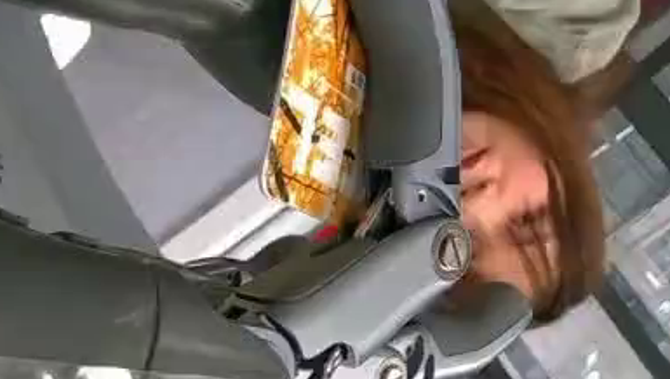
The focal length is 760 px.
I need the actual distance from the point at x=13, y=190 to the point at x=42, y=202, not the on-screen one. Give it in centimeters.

6.0 cm

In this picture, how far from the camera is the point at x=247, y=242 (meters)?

3.887 m

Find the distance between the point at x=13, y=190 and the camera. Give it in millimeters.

1291 mm

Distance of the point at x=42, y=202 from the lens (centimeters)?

127.5 cm

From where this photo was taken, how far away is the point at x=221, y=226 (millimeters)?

3729 mm

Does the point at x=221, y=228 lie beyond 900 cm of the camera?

No

